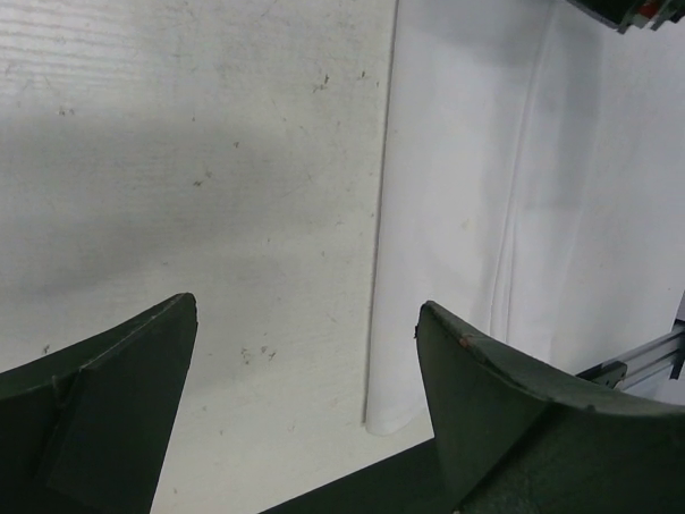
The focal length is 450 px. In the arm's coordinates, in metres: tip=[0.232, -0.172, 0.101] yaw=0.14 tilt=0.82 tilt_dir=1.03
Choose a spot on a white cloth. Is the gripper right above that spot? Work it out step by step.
White cloth: pixel (534, 200)
Spot straight below the gripper: (212, 249)
Gap right in the image ≈ 0.267 m
Gap up in the image ≈ 0.002 m
Image right, in the arm's axes = (cos(yaw), sin(yaw)) = (cos(0.14), sin(0.14)) = (0.990, 0.140)
Image up, in the arm's axes = (-sin(yaw), cos(yaw)) = (-0.140, 0.990)
Move = gap right · image right + gap up · image up = 0.267 · (0.990, 0.140) + 0.002 · (-0.140, 0.990) = (0.264, 0.039) m
Target = tip + move = (0.232, -0.172) + (0.264, 0.039) = (0.496, -0.133) m
Length of the move = √(0.264² + 0.039²) = 0.267 m
Lined up (within 0.02 m)? 0.267 ≥ 0.02, so no
